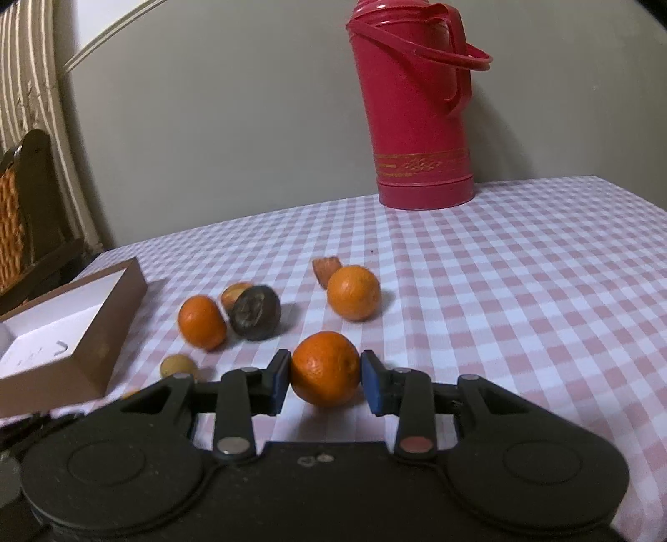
distance from camera to the surface at (325, 315) ... 23 centimeters.
lens-to-surface at (363, 400) distance ... 15 centimeters.
the surface at (282, 144) / the surface at (379, 382) distance ... 50 centimeters.
further back: the surface at (379, 382) or the surface at (182, 207) ... The surface at (182, 207).
sensor-to-surface at (272, 199) distance ... 56 centimeters.
the surface at (399, 154) camera depth ... 37 centimeters.
